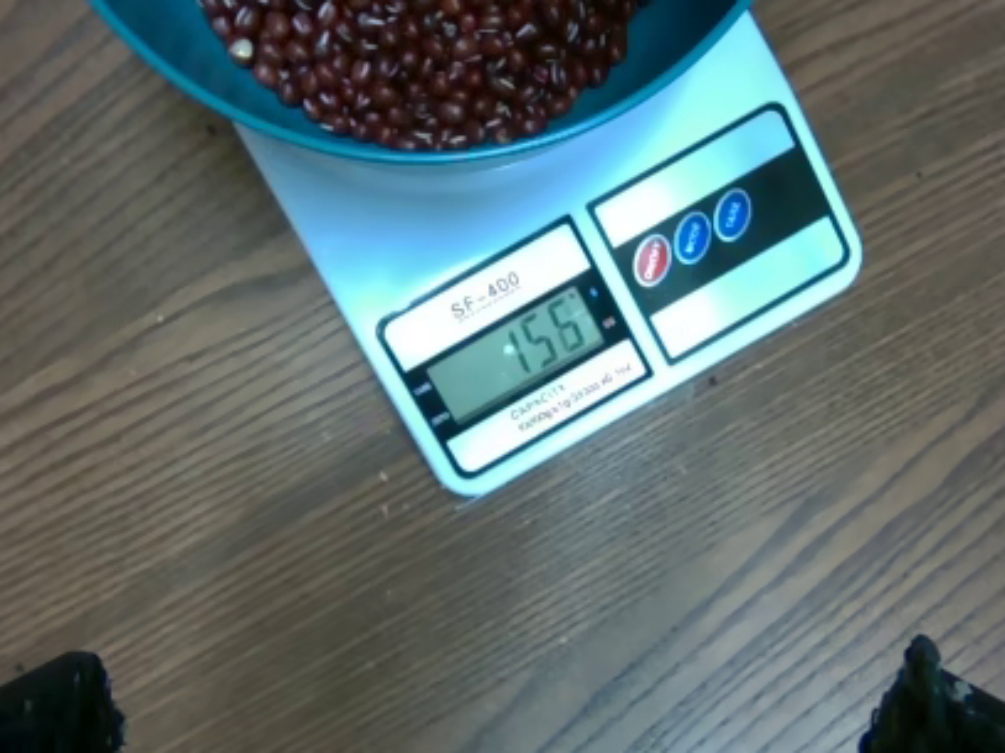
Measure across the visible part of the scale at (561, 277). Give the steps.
Real span ≈ 15.1 cm
Edge pixels: (348, 320), (783, 77)
Apparent span = √((783 − 348)² + (320 − 77)²) = 498 px
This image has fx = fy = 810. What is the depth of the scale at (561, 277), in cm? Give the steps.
Depth = focal length × real span ÷ apparent span = 810 × 15.1 ÷ 498 = 24.6 cm
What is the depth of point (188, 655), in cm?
25.7
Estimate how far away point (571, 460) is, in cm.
26.2
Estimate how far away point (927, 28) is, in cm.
26.5
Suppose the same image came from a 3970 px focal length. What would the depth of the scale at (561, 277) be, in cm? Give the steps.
Depth = focal length × real span ÷ apparent span = 3970 × 15.1 ÷ 498 = 120.4 cm
